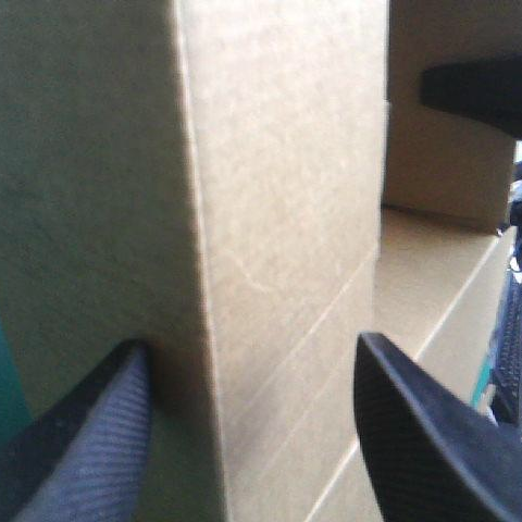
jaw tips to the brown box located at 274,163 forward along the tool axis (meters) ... 0.012
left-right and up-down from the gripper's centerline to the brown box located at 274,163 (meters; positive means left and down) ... (-0.004, -0.045)
